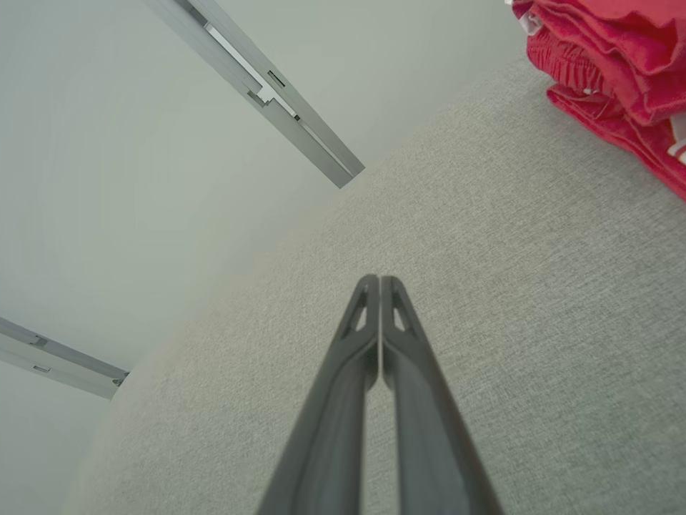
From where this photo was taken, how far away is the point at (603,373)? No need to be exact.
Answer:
about 142 mm
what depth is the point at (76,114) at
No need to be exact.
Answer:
about 678 mm
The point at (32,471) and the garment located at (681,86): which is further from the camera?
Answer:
the point at (32,471)
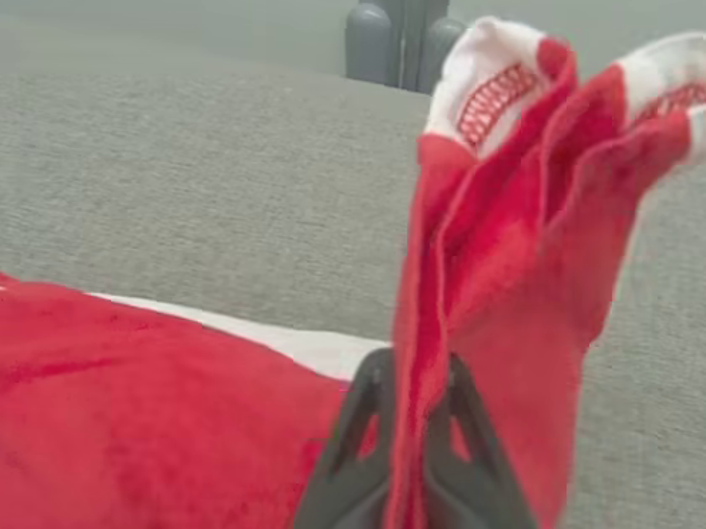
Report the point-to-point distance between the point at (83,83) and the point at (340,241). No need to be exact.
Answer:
about 155 mm
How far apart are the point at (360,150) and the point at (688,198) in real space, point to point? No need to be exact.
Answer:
about 142 mm
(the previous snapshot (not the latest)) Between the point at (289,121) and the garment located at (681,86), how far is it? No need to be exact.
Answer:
about 643 mm
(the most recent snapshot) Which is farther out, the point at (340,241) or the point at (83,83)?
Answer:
the point at (83,83)
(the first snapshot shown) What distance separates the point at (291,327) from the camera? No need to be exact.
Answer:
about 319 mm
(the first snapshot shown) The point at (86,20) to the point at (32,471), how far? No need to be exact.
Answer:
about 1344 mm
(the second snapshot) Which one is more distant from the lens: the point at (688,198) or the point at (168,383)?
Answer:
the point at (688,198)
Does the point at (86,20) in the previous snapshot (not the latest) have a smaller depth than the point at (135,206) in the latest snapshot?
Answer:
no
